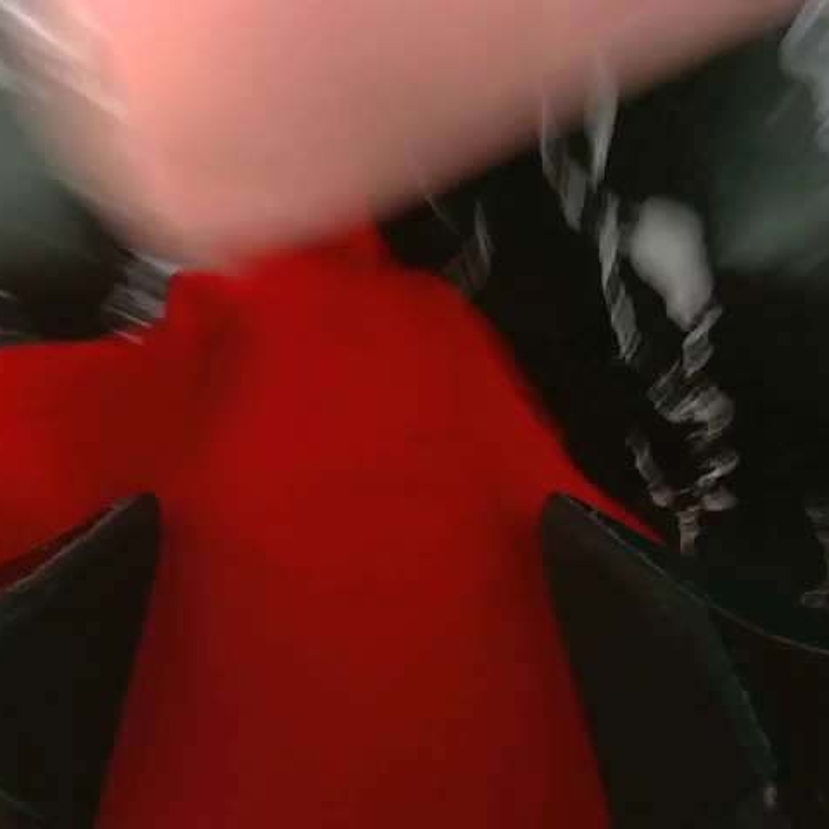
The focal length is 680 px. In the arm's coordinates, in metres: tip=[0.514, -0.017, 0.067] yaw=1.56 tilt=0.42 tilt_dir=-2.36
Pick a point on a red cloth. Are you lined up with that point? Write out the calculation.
Red cloth: pixel (354, 665)
Where the gripper would land: (354, 496)
Offset right in the picture ≈ 0.010 m
Offset up in the picture ≈ -0.016 m
Picture right, in the arm's axes = (cos(yaw), sin(yaw)) = (cos(1.56), sin(1.56)) = (0.011, 1.000)
Picture up, in the arm's axes = (-sin(yaw), cos(yaw)) = (-1.000, 0.011)
Move = offset right × picture right + offset up × picture up = 0.010 × (0.011, 1.000) + (-0.016) × (-1.000, 0.011) = (0.016, 0.010) m
Goal = tip + move = (0.514, -0.017) + (0.016, 0.010) = (0.530, -0.007) m
Distance to move = √(0.016² + 0.010²) = 0.019 m
Lined up (within 0.02 m)? 0.019 < 0.02, so yes
